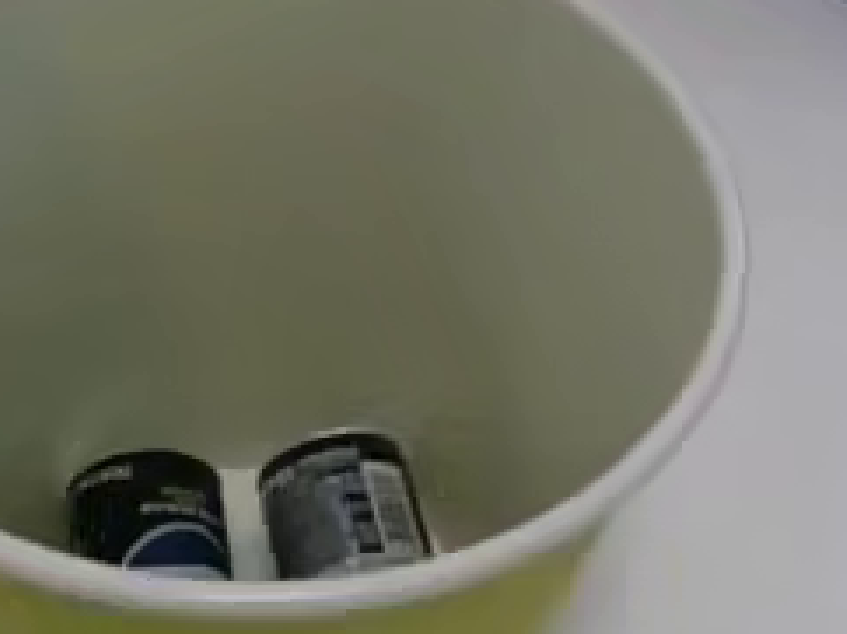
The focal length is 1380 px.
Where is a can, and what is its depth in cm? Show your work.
Pixel: (323, 506)
Edges: (266, 524), (412, 487)
Size in pixels = sqrt((412 - 266)^2 + (524 - 487)^2) = 151 px
True size: about 5.0 cm
Distance = focal length * true size / size in pixels = 1380 * 5.0 / 151 = 45.7 cm
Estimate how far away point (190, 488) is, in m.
0.446
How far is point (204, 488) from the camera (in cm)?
45.0
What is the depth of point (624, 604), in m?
0.500
